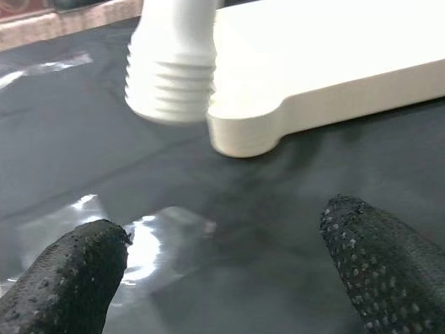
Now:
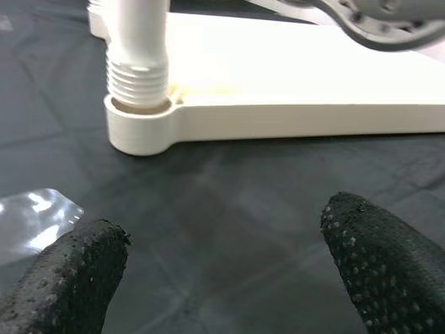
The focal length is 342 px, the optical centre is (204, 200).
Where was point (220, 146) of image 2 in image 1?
[329, 130]
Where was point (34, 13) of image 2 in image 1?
[106, 41]
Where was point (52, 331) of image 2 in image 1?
on the gripper
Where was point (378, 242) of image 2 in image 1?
on the gripper
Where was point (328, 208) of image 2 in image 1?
on the gripper
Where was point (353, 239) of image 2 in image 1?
on the gripper
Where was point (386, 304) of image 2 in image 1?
on the gripper
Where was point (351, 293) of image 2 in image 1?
on the gripper
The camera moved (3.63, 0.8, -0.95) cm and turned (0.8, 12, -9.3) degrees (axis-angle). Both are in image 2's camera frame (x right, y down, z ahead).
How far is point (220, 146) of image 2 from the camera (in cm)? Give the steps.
Match in image 1: (329, 130)
Lens distortion: small
Without the rotation = (329, 130) rotated by (-0.8, -12, 9.3) degrees = (261, 153)
Parallax in x = 261 - 220 = 41 px
Pixels from centre = 261 - 204 = 57 px
Depth = (focal length * move right - pixels from centre * move ahead) / parallax = (342 * 3.63 - 57 * (-0.95)) / 41 = (1241.46 - (-54.15)) / 41 = 1295.61 / 41 = 31.6 cm
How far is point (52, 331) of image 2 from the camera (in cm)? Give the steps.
Match in image 1: it moves with the camera, so can't triangulate
Depth by eye ~ 6.0 cm
